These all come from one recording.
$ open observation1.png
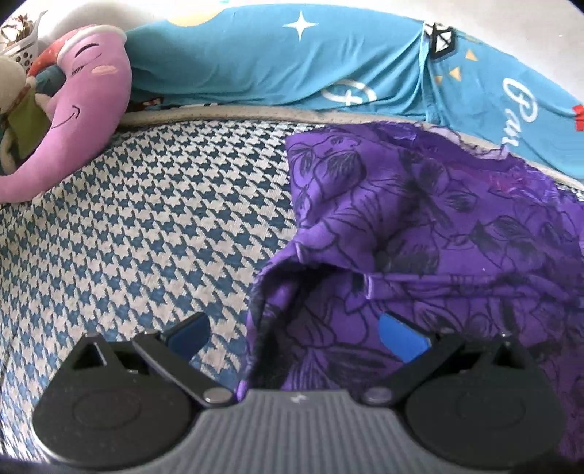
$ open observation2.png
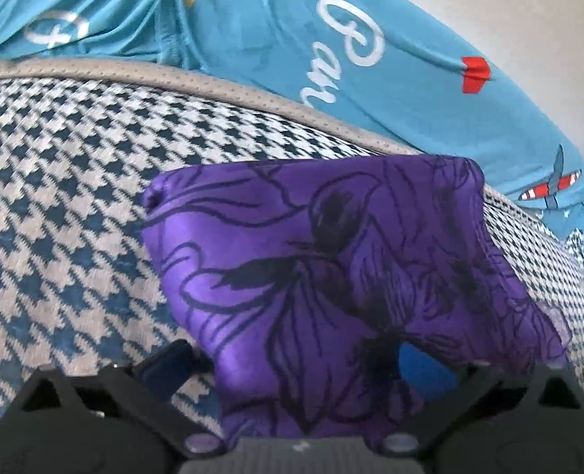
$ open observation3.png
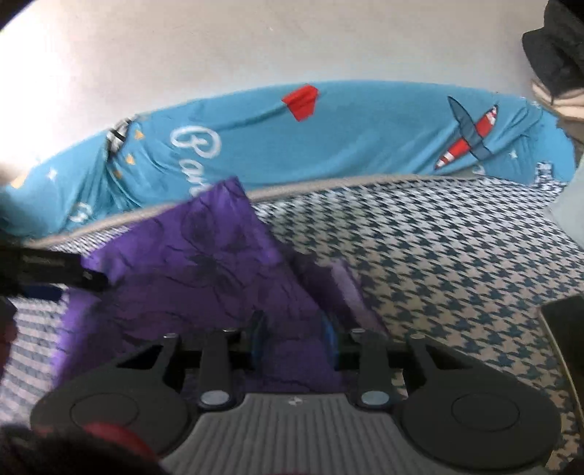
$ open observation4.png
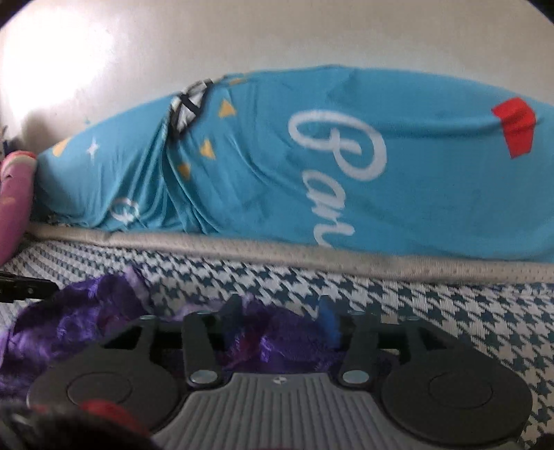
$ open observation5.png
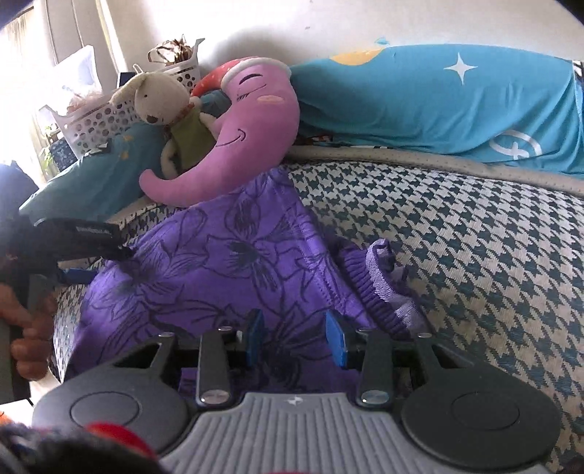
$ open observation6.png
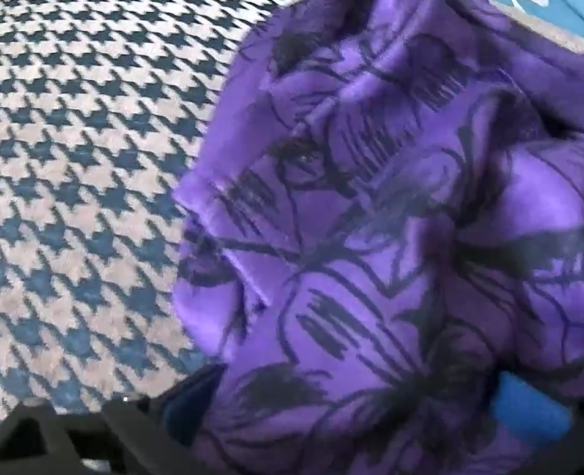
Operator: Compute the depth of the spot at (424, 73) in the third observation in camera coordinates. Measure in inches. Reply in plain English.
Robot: The spot at (424, 73) in the third observation lies at roughly 16.1 in from the camera.
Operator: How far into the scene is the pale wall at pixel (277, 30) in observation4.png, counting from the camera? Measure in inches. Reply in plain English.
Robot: The pale wall at pixel (277, 30) in observation4.png appears at a camera distance of 9.3 in.
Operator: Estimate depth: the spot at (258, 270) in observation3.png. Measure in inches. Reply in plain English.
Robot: The distance from the camera to the spot at (258, 270) in observation3.png is 8.6 in.
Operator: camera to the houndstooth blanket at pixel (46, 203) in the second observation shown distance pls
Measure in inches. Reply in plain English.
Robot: The houndstooth blanket at pixel (46, 203) in the second observation shown appears at a camera distance of 6.0 in.
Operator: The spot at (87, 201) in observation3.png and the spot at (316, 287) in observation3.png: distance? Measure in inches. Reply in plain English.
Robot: The spot at (87, 201) in observation3.png and the spot at (316, 287) in observation3.png are 19.3 in apart.
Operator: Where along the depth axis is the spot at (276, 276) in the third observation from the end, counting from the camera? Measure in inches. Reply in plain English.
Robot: The spot at (276, 276) in the third observation from the end sits 9.0 in from the camera.
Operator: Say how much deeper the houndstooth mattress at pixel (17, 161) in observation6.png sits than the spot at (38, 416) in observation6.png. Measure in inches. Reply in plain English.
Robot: The depth of the houndstooth mattress at pixel (17, 161) in observation6.png exceeds that of the spot at (38, 416) in observation6.png by 4.3 in.
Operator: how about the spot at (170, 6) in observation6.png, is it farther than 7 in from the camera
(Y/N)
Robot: Y
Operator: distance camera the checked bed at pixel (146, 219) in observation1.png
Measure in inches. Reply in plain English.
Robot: The checked bed at pixel (146, 219) in observation1.png appears at a camera distance of 9.2 in.
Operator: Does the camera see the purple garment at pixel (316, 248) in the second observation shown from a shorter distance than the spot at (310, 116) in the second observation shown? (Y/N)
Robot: Y
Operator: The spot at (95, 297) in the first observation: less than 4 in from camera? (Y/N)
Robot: N
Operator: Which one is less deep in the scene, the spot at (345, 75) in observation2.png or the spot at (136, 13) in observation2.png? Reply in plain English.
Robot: Comparing the spot at (345, 75) in observation2.png with the spot at (136, 13) in observation2.png, the nearer to the camera is the spot at (136, 13) in observation2.png.
